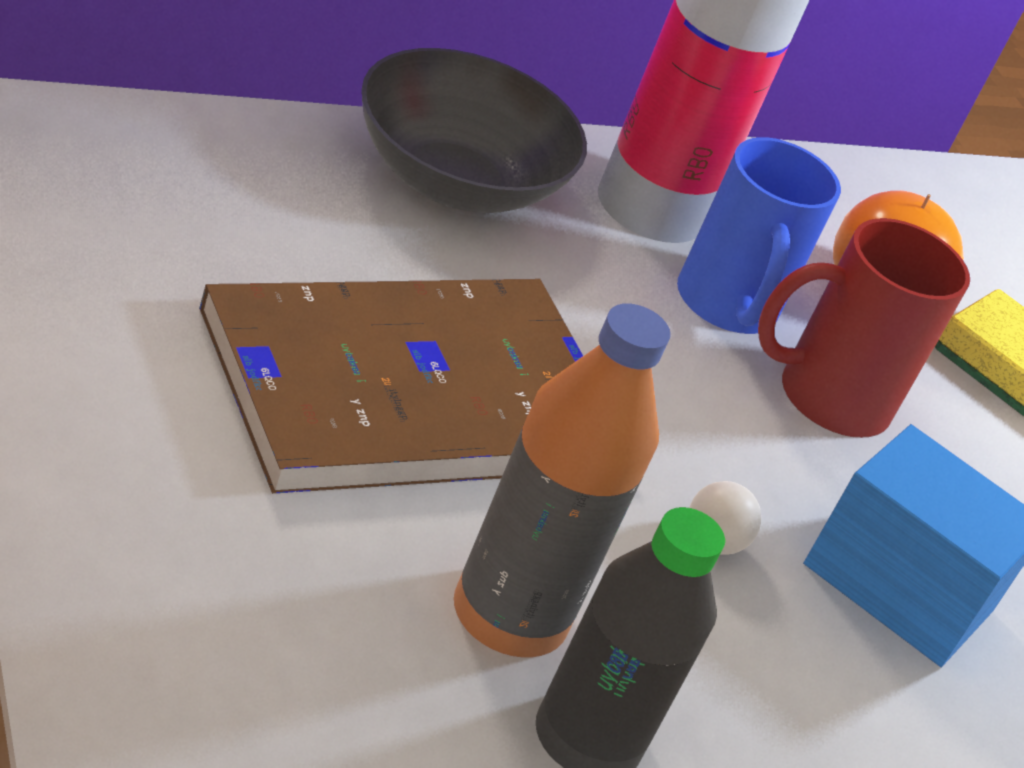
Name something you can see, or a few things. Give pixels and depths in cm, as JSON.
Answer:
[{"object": "bottle", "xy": [633, 647], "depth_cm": 92.0}]

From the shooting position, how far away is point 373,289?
117.4cm

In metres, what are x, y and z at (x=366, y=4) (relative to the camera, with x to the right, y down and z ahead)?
(-0.107, -0.279, 1.509)

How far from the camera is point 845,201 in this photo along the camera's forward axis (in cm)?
143.7

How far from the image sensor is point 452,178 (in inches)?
48.44

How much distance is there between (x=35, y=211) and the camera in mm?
1165

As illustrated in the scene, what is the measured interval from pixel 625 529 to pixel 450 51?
38.2 cm

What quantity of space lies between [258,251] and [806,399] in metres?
0.338

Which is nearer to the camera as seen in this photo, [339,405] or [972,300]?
[339,405]

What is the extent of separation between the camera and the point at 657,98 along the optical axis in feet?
4.195

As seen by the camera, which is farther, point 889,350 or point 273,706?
point 889,350

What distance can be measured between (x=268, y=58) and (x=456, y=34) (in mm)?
144

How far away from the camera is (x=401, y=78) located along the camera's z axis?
1322 millimetres

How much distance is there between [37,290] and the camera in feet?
3.664

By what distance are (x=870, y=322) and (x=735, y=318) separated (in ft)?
0.367

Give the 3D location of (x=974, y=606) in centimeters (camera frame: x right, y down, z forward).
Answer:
(24.3, 11.7, 108.0)

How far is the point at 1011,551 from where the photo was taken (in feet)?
3.551

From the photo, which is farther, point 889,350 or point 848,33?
point 848,33
